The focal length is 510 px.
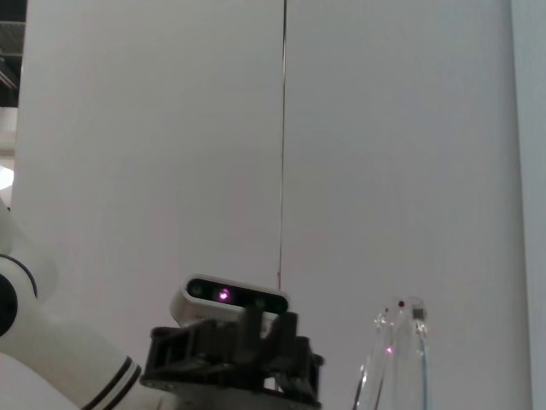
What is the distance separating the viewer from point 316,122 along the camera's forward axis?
86.4 cm

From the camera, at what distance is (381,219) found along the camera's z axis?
85.5cm

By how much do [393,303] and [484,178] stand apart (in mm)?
258

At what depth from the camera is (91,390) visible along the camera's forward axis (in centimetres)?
43.8

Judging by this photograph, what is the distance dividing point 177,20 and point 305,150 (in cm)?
30.1

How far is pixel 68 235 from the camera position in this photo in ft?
2.68

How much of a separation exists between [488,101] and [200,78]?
0.49m

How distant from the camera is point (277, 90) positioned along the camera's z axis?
0.86 meters

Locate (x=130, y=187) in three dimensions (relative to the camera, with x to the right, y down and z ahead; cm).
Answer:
(-23.8, -3.0, 83.3)

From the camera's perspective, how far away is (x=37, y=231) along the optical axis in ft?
2.67

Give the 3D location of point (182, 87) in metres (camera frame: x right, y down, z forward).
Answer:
(-0.158, -0.195, 0.853)

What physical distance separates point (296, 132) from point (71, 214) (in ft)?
1.26

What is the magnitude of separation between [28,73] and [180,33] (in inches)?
9.86

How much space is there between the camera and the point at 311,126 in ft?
2.83

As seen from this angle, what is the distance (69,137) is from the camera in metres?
0.83

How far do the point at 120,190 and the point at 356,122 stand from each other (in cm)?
40.2

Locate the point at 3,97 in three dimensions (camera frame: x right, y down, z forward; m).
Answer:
(-1.823, -0.719, 3.459)

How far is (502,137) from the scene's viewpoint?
87.1 centimetres
